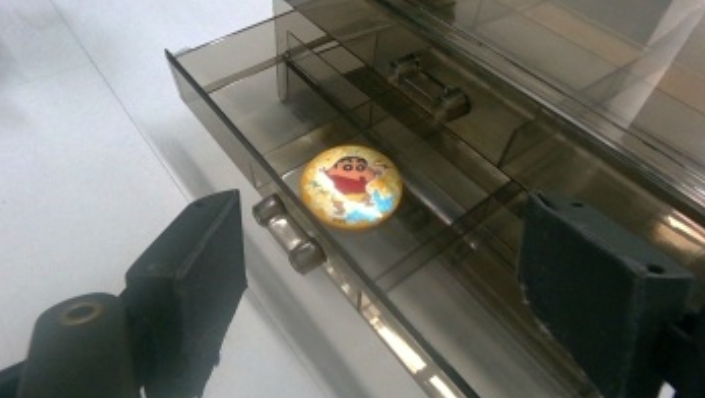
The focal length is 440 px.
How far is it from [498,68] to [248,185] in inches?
5.66

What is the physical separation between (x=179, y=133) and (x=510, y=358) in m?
0.214

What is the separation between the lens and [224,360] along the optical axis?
179mm

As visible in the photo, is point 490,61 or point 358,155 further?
point 358,155

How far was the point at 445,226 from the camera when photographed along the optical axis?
0.203 meters

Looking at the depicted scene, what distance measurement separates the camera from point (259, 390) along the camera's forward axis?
0.567 feet

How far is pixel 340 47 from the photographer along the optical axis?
0.210 meters

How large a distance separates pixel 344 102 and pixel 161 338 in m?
0.174

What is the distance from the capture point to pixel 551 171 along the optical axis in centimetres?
14.0

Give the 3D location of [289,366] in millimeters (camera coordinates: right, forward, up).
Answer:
(-26, 180, -68)

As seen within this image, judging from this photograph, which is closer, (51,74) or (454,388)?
(454,388)

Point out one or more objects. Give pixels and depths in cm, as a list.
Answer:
- round cartoon badge [350, 187]: 18.6 cm

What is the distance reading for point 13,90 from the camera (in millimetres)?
273

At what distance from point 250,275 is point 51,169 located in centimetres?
13.2

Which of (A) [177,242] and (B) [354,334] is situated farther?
(B) [354,334]

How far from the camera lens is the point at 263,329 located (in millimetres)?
188

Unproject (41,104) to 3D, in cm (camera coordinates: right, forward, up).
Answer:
(-19.3, 26.7, 5.9)

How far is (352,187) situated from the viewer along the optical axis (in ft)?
0.610
